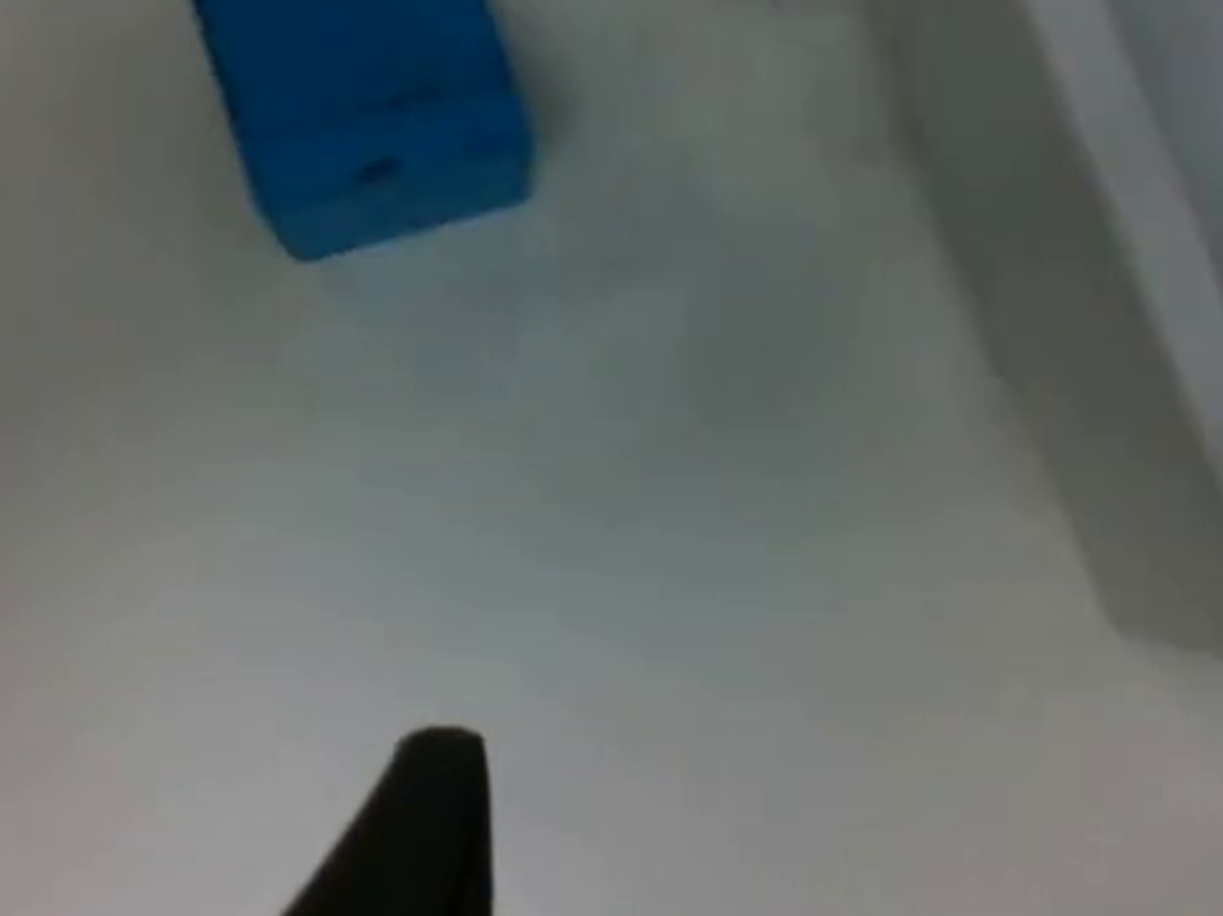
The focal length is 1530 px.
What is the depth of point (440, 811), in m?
0.100
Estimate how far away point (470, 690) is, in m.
0.301
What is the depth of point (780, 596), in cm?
30.6
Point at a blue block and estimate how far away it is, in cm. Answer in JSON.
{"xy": [354, 56], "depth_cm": 26.6}
